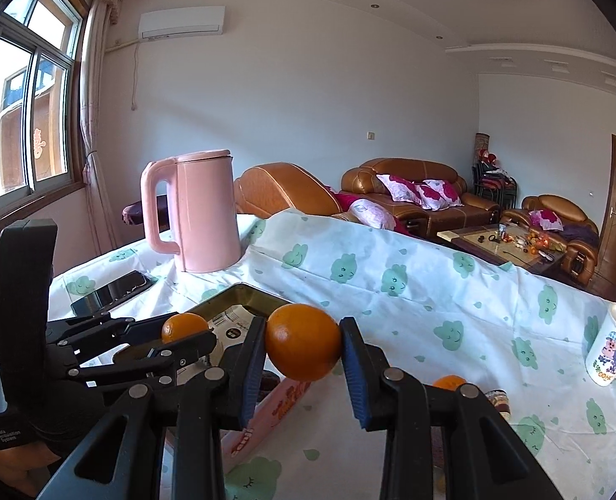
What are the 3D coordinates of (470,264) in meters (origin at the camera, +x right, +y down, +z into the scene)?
(0.272, 0.022, 0.373)

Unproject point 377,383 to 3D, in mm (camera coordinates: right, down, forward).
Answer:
(23, 43, 73)

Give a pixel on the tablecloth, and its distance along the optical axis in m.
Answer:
(425, 305), 0.361 m

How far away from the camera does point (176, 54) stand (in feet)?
5.409

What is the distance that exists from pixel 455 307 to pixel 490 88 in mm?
4955

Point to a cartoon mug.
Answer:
[610, 349]

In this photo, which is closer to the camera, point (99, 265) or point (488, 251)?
point (99, 265)

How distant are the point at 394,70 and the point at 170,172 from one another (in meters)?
3.362

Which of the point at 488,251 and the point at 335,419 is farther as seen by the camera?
the point at 488,251

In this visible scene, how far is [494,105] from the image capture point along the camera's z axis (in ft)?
10.049

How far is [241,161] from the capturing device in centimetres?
230.8

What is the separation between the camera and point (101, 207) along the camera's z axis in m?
1.535

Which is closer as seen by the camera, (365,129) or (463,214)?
(463,214)

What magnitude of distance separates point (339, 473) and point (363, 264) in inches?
13.44

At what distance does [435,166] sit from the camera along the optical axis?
3.034m

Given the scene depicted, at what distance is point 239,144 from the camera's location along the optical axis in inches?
88.23

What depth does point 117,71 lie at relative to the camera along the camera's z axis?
1449mm

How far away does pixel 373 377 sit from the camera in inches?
3.00

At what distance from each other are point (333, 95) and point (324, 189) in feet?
5.550
